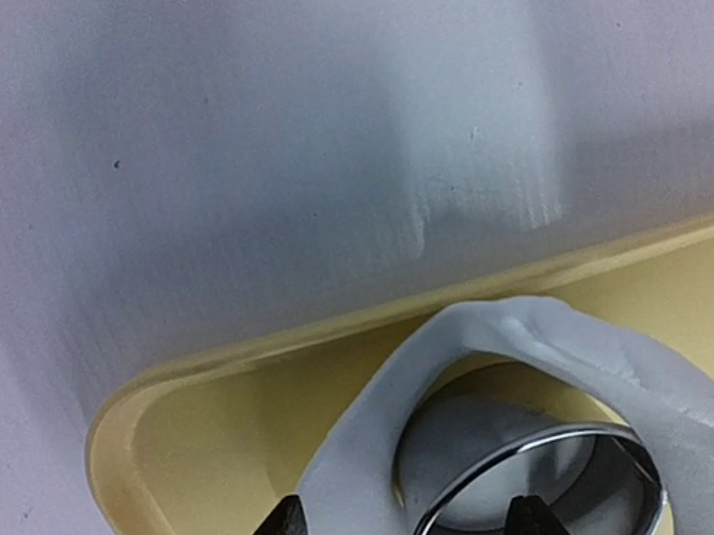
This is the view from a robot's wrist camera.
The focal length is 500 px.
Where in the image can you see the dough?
(692, 391)
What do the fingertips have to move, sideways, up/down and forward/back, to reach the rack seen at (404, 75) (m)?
no rack visible
